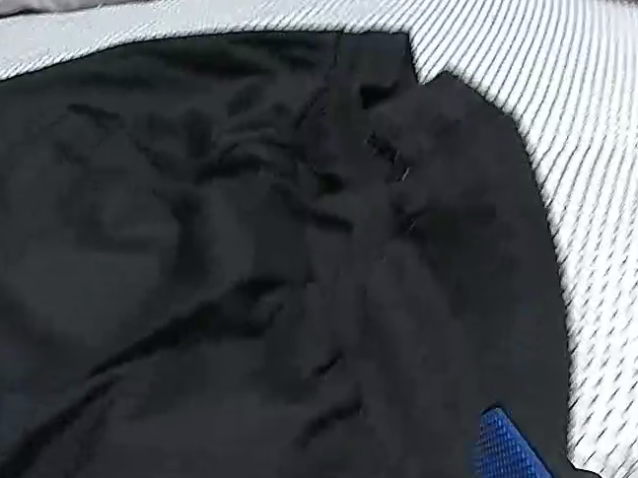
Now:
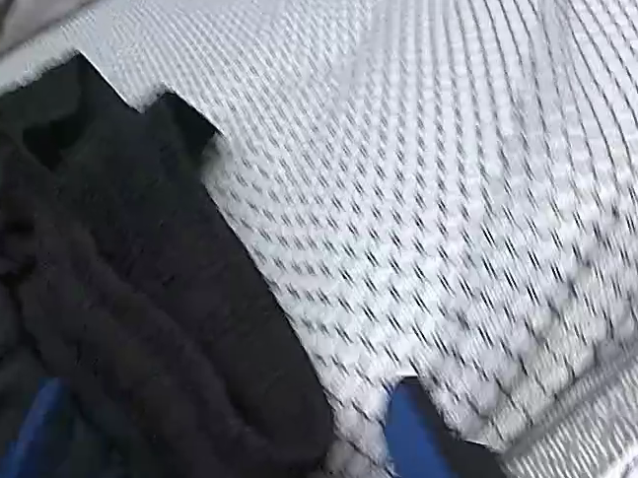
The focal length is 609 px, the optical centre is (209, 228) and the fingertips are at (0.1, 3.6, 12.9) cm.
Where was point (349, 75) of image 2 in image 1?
out of view
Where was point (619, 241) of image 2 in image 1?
out of view
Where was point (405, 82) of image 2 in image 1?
out of view
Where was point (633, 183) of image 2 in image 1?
out of view
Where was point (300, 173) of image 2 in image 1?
[598, 230]
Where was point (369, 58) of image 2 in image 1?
out of view
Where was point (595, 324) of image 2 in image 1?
out of view
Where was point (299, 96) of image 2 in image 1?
[598, 163]
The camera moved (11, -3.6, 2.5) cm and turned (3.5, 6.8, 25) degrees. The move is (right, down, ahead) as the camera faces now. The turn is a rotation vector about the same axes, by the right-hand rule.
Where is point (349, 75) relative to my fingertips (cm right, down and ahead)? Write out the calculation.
Same point in image 1: out of view, so can't triangulate
Depth by eye: about 29.5 cm
Right of the camera: about 7.1 cm
Down from the camera: about -7.8 cm
Offset = (right, down, depth) - fingertips = (7.1, -7.8, 29.5) - (0.1, 3.6, 12.9) = (7.0, -11.4, 16.6) cm
Between the fingers? no
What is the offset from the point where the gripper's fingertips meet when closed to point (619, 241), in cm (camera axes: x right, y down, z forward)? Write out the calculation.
Same point in image 1: out of view, so can't triangulate
Depth by eye: about 14.7 cm
Right of the camera: about 11.9 cm
Down from the camera: about 0.4 cm
Offset = (right, down, depth) - fingertips = (11.9, 0.4, 14.7) - (0.1, 3.6, 12.9) = (11.8, -3.2, 1.8) cm
Between the fingers? no
